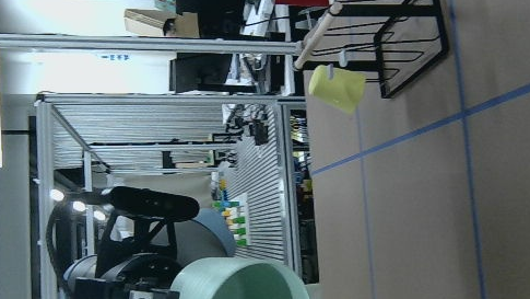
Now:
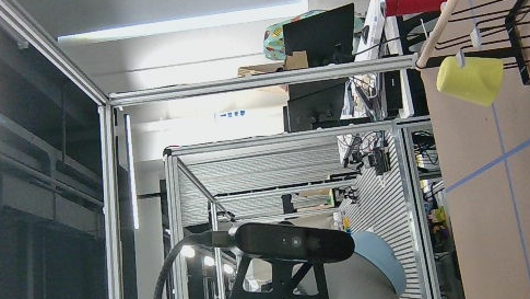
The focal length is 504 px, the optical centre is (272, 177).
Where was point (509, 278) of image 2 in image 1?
[353, 257]
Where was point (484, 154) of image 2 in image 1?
[345, 148]
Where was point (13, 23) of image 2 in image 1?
out of view
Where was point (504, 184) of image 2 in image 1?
[358, 177]
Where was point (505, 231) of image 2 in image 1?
[354, 217]
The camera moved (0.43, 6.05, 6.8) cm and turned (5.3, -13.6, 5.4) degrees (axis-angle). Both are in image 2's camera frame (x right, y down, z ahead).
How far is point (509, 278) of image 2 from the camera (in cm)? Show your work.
In image 1: (353, 257)
Lens distortion: small
Corrected for the turn = (353, 257) rotated by (-5.3, 13.6, -5.4) degrees = (496, 299)
Disparity in y = 299 - 278 = 21 px
Pixels from centre = 299 - 177 = 122 px
Depth = (focal length * move down - pixels from centre * move ahead) / disparity = (504 * 6.05 - 122 * 6.8) / 21 = (3049.2 - 829.6) / 21 = 2219.6 / 21 = 105.7 cm
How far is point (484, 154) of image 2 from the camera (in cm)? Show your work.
In image 1: (345, 148)
Lens distortion: small
Corrected for the turn = (345, 148) rotated by (-5.3, 13.6, -5.4) degrees = (473, 181)
Disparity in y = 181 - 154 = 27 px
Pixels from centre = 181 - 177 = 4 px
Depth = (focal length * move down - pixels from centre * move ahead) / disparity = (504 * 6.05 - 4 * 6.8) / 27 = (3049.2 - 27.2) / 27 = 3022 / 27 = 111.9 cm
